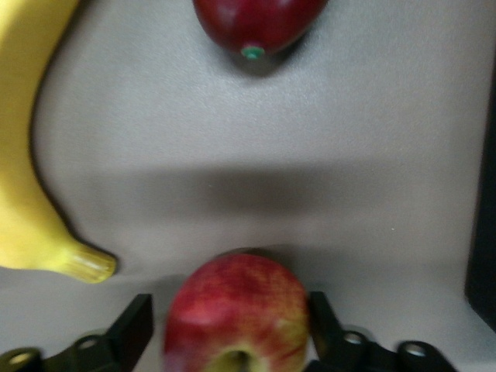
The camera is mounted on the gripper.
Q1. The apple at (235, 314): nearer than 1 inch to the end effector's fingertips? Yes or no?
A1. No.

